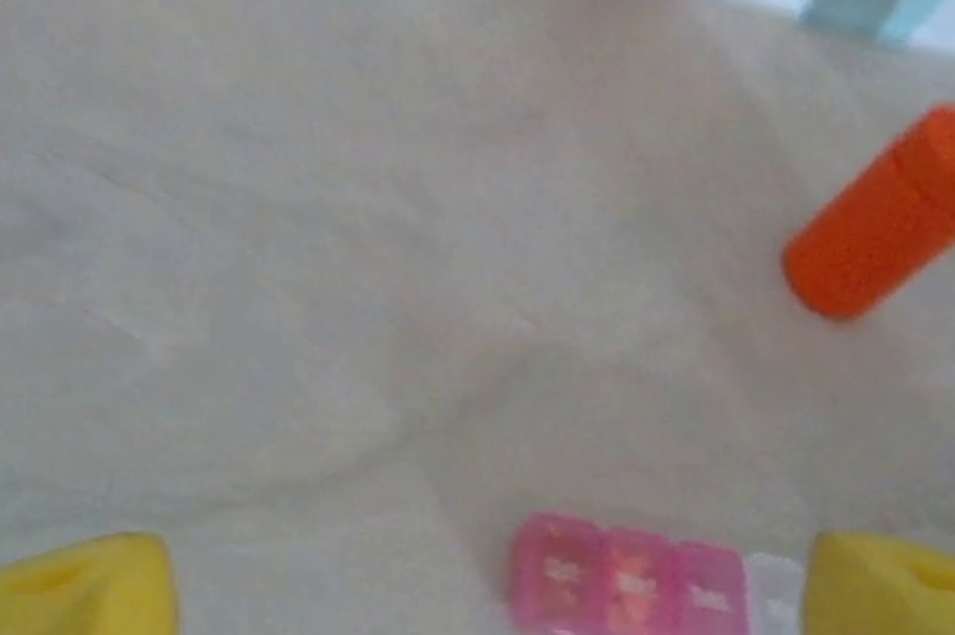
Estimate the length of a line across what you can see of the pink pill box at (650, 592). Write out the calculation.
Real size ≈ 8.8 cm
Edge pixels: (511, 566), (745, 610)
Size in pixels = √((745 - 511)² + (610 - 566)²) = 238 px
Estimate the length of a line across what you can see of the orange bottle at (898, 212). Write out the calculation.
Real size ≈ 4.9 cm
Edge pixels: (862, 173), (937, 256)
Size in pixels = √((937 - 862)² + (256 - 173)²) = 112 px
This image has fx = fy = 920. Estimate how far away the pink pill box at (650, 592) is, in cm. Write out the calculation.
Depth = focal length × real size / size in pixels = 920 × 8.8 / 238 = 34.0 cm
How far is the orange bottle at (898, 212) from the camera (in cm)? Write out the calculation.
Depth = focal length × real size / size in pixels = 920 × 4.9 / 112 = 40.2 cm
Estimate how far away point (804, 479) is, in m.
0.401
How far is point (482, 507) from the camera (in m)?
0.346
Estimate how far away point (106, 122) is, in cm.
38.8
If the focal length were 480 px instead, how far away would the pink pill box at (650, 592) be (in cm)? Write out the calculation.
Depth = focal length × real size / size in pixels = 480 × 8.8 / 238 = 17.7 cm
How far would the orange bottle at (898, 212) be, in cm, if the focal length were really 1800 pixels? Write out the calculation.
Depth = focal length × real size / size in pixels = 1800 × 4.9 / 112 = 78.8 cm
